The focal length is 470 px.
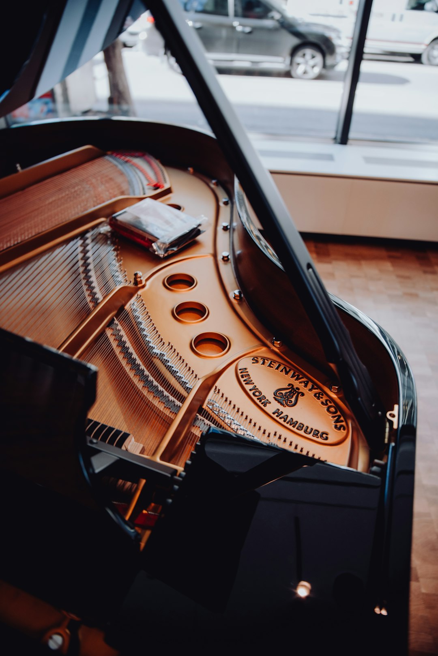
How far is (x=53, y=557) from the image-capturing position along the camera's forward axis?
4.10ft

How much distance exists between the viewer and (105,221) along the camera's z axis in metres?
2.78

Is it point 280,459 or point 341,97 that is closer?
point 280,459

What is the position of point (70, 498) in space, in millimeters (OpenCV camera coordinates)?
(-390, 447, 1241)

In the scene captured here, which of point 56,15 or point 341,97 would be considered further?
point 341,97

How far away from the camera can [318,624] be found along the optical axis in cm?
107

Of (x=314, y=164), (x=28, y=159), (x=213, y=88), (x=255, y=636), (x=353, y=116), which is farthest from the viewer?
(x=353, y=116)

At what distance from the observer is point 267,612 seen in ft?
3.61

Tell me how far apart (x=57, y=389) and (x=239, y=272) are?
1.46 meters

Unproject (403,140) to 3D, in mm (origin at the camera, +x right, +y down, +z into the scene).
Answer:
(1956, -1986, 5012)

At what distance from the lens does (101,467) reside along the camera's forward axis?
1290 millimetres

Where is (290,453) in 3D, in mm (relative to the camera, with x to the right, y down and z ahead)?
(218, 381, 1438)

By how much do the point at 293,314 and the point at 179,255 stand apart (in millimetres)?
858

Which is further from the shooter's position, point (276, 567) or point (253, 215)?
point (253, 215)

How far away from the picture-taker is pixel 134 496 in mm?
1354

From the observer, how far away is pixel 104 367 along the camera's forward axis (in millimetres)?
1910

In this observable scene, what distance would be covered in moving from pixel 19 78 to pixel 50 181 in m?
0.86

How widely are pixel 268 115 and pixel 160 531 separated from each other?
5337 mm

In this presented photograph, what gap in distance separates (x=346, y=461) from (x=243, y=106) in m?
5.07

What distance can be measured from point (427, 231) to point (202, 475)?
12.6 ft

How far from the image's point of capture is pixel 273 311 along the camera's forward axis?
6.95 ft

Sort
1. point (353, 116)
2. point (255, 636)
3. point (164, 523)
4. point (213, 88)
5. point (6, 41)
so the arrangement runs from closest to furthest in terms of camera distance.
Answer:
point (255, 636) < point (164, 523) < point (213, 88) < point (6, 41) < point (353, 116)

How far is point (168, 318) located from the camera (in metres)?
2.19
